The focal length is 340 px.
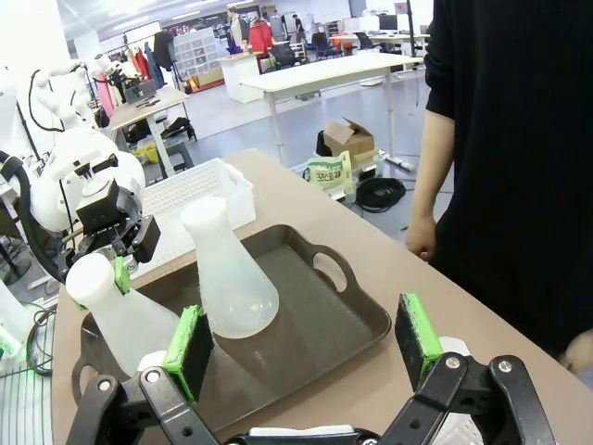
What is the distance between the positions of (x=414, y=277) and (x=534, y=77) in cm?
31.2

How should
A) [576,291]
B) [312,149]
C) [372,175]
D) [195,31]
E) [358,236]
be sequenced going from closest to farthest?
1. [576,291]
2. [358,236]
3. [372,175]
4. [312,149]
5. [195,31]

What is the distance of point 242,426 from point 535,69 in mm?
512

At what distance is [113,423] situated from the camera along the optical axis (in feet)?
0.255

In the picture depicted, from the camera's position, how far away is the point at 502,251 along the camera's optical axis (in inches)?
16.21

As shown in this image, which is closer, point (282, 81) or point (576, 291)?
point (576, 291)

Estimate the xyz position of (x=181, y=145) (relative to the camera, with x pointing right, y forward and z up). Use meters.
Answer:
(-1.024, 2.780, 0.760)

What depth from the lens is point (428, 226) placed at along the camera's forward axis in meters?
0.548

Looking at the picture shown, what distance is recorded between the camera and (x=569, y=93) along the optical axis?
9.99 inches

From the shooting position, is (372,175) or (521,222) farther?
(372,175)

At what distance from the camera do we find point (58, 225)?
1.303 ft

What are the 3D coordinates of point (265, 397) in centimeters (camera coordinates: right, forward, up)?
(-3.6, 34.5, -18.5)

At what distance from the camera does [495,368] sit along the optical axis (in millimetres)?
82

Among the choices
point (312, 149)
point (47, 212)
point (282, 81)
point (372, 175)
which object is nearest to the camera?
point (47, 212)

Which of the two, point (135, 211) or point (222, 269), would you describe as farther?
point (135, 211)

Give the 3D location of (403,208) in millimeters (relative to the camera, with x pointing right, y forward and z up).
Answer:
(682, 2094, 151)

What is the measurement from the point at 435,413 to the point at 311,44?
712.7cm

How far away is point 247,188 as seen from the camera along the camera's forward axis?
0.593 metres

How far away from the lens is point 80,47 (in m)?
4.807

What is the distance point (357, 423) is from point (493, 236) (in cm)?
30.8

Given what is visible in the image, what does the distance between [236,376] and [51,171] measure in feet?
1.179

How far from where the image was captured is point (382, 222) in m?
2.015

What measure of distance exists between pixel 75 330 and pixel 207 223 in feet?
1.204
